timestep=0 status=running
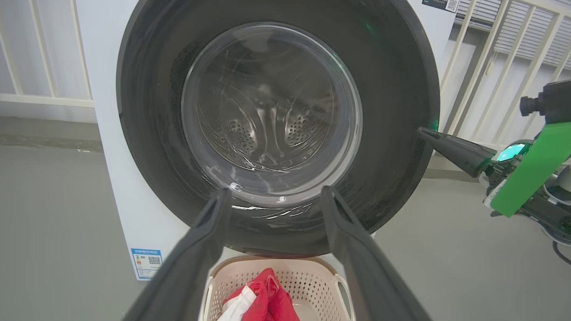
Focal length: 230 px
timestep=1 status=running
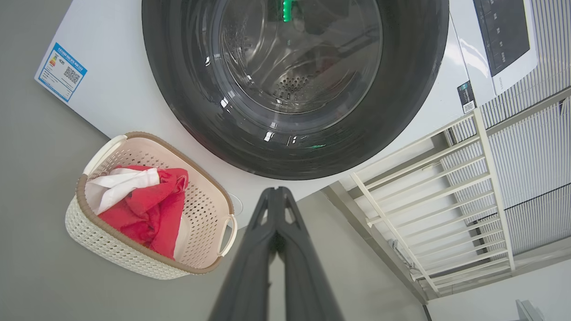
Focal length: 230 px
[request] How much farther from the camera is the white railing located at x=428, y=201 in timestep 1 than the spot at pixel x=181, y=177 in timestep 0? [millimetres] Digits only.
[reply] 1313
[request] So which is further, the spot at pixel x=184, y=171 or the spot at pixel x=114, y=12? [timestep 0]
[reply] spot at pixel x=184, y=171
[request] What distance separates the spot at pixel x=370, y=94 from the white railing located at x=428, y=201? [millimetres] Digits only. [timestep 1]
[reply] 1670
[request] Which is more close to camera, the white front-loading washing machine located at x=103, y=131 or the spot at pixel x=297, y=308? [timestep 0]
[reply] white front-loading washing machine located at x=103, y=131
